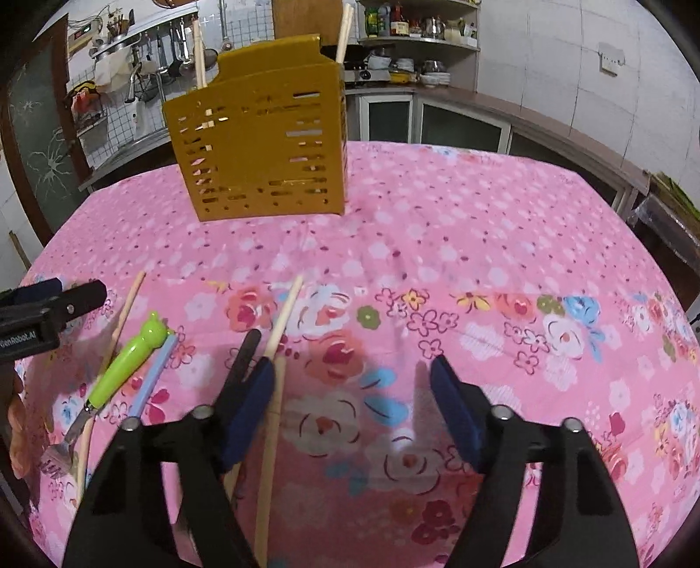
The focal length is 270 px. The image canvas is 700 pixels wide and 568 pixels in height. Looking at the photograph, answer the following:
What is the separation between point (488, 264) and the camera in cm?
18.1

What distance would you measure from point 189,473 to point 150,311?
0.163 m

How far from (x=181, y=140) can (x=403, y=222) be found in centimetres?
20.8

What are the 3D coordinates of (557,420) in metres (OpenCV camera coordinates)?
(0.112, 0.073, 0.100)

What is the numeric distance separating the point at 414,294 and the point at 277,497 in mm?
138

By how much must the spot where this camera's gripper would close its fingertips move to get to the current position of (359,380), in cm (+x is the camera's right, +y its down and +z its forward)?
(0.3, 1.0, 0.0)

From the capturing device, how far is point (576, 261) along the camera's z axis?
0.183 m

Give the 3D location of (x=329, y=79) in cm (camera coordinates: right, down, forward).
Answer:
(-1.5, -14.7, 14.8)

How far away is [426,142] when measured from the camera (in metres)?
1.184

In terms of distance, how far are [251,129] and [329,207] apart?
9.6 centimetres

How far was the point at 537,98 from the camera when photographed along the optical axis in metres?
0.919

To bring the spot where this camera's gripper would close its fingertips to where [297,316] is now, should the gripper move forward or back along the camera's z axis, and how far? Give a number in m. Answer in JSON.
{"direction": "forward", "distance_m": 0.028}

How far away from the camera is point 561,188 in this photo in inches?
11.38

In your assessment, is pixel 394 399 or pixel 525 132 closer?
pixel 394 399

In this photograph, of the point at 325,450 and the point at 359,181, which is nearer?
the point at 325,450

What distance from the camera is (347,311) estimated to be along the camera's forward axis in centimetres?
15.8

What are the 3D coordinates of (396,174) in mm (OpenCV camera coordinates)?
(51, -128, 283)

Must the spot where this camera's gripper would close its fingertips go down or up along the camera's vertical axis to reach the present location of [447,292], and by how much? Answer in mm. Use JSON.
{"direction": "up", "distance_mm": 33}

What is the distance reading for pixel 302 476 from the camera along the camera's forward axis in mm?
97

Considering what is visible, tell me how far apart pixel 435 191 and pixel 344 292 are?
161 millimetres

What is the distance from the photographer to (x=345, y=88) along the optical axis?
3.026ft

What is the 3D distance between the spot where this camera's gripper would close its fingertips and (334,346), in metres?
0.018

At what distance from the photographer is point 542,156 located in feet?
2.286

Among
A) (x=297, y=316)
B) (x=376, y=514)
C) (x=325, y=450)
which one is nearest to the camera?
(x=376, y=514)

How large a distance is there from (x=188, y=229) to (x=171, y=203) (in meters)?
0.091

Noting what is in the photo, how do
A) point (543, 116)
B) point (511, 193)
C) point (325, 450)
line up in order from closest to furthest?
1. point (325, 450)
2. point (511, 193)
3. point (543, 116)
